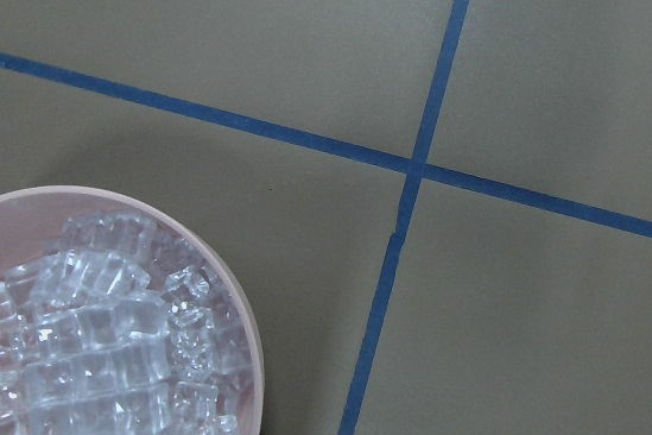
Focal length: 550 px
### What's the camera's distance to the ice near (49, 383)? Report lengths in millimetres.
302

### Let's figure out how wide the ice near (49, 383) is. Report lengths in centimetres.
2.1

